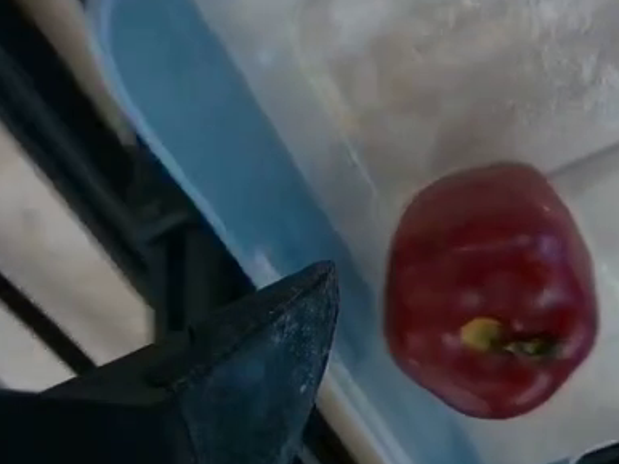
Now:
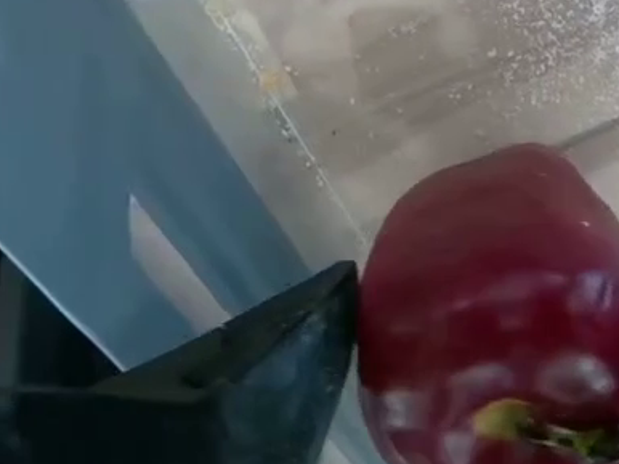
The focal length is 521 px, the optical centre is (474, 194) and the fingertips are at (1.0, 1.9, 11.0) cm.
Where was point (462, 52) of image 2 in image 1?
[487, 101]
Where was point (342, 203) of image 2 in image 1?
[389, 213]
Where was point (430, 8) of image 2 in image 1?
[465, 69]
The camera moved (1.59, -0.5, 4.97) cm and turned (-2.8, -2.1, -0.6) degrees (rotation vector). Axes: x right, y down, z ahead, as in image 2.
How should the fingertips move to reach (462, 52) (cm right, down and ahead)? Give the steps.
In image 1: (487, 101)
Lens distortion: small
With the camera's turn undone = (487, 101) rotated by (2.8, 2.1, 0.6) degrees = (507, 75)
Shift in x = 507 - 462 = 45 px
Pixels from centre = 507 - 474 = 33 px
Depth = (focal length * move right - pixels from centre * move ahead) / shift = (521 * 1.59 - 33 * 4.97) / 45 = (828.39 - 164.01) / 45 = 664.38 / 45 = 14.8 cm
Right of the camera = (x - centre x) * depth / focal length = (462 - 474) * 14.8 / 521 = -0.3 cm
Down from the camera = (y - centre y) * depth / focal length = (52 - 194) * 14.8 / 521 = -4.0 cm
Offset = (right, down, depth) - fingertips = (-0.3, -4.0, 14.8) - (1.0, 1.9, 11.0) = (-1.3, -5.9, 3.8) cm
Would the fingertips close on that exact spot? no
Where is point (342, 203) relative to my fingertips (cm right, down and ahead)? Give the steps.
In image 1: (389, 213)
Lens distortion: small
With the camera's turn undone = (389, 213) rotated by (2.8, 2.1, 0.6) degrees = (408, 187)
Shift in x = 408 - 342 = 66 px
Pixels from centre = 408 - 474 = -66 px
Depth = (focal length * move right - pixels from centre * move ahead) / shift = (521 * 1.59 - (-66) * 4.97) / 66 = (828.39 - (-328.02)) / 66 = 1156.41 / 66 = 17.5 cm
Right of the camera = (x - centre x) * depth / focal length = (342 - 474) * 17.5 / 521 = -4.4 cm
Down from the camera = (y - centre y) * depth / focal length = (203 - 194) * 17.5 / 521 = 0.3 cm
Offset = (right, down, depth) - fingertips = (-4.4, 0.3, 17.5) - (1.0, 1.9, 11.0) = (-5.4, -1.6, 6.5) cm
Would the fingertips close on that exact spot? no
